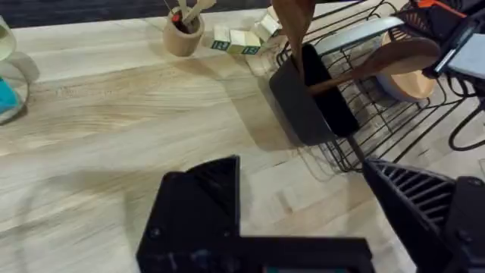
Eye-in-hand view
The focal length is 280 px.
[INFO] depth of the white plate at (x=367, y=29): 46.2 centimeters
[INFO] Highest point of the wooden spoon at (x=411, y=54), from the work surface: 26.0 centimeters
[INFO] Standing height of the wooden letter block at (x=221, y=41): 3.0 centimeters
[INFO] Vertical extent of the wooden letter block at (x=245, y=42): 3.0 centimeters
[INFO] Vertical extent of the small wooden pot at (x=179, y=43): 5.7 centimeters
